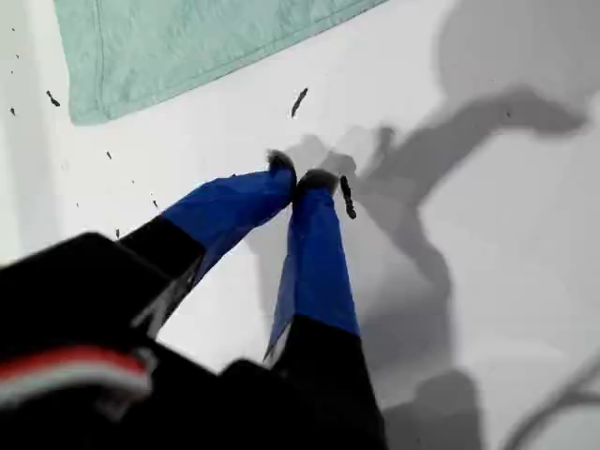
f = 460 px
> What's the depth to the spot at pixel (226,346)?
9.0 inches.
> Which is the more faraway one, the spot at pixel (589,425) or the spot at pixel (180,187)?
The spot at pixel (180,187).
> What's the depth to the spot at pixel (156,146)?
8.3 inches.
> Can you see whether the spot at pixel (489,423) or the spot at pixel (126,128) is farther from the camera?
The spot at pixel (126,128).
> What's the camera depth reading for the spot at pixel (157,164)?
8.4 inches.
